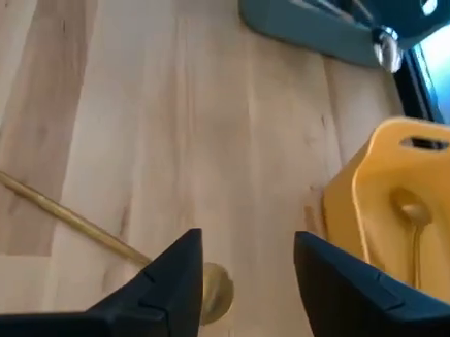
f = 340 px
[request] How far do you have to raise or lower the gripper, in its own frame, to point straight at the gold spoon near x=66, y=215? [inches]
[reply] down by 1.4 inches
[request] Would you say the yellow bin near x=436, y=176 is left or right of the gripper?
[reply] right
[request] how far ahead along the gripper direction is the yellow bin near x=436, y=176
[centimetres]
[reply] 17.4 centimetres
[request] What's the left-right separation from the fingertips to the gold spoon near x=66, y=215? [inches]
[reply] left by 4.4 inches
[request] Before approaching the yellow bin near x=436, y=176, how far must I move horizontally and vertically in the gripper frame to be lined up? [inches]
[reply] right by 6.6 inches / down by 1.5 inches
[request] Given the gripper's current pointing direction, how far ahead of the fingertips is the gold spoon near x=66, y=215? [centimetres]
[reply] 9.3 centimetres
